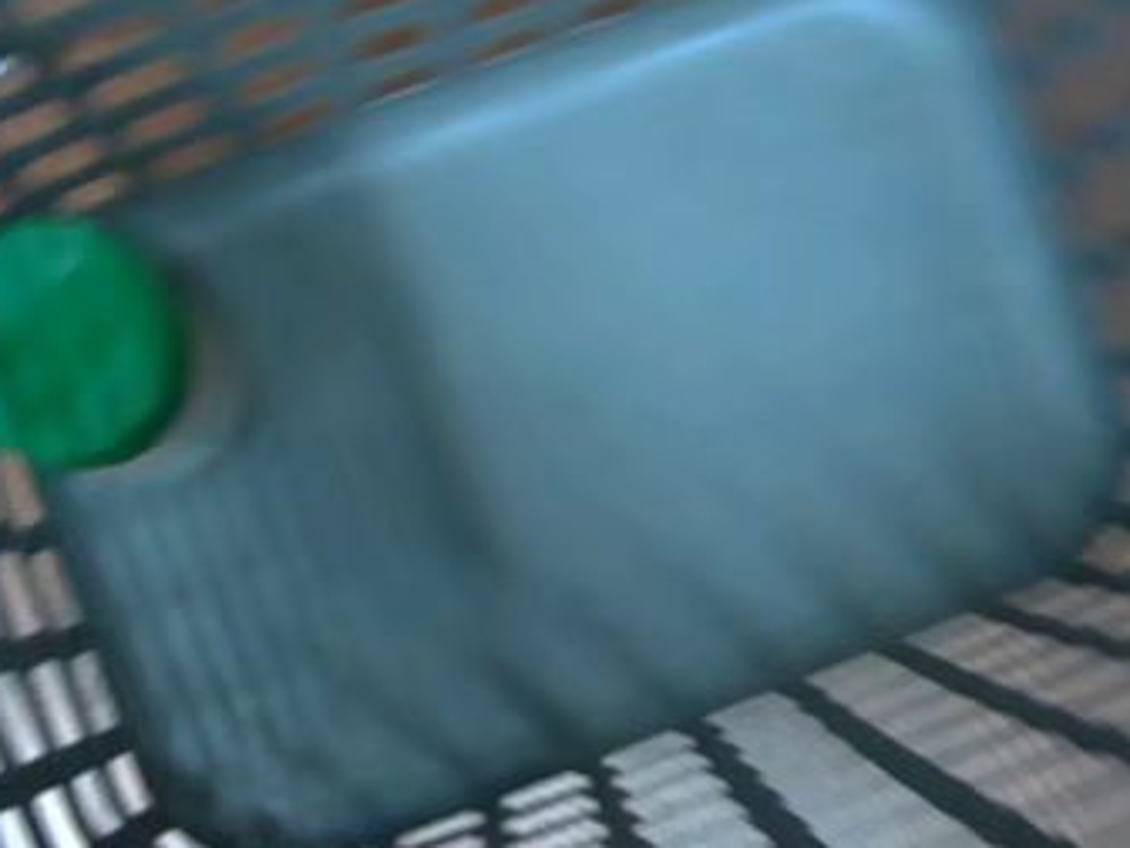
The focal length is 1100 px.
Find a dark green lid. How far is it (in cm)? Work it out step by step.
Position in the image: (62, 344)
Edges: (20, 449), (108, 238)
Apparent size = √((108 − 20)² + (449 − 238)²) = 229 px
Real size ≈ 6.2 cm
Distance = focal length × real size / apparent size = 1100 × 6.2 / 229 = 29.8 cm
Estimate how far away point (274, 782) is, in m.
0.378
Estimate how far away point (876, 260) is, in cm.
38.5
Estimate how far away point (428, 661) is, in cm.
37.9
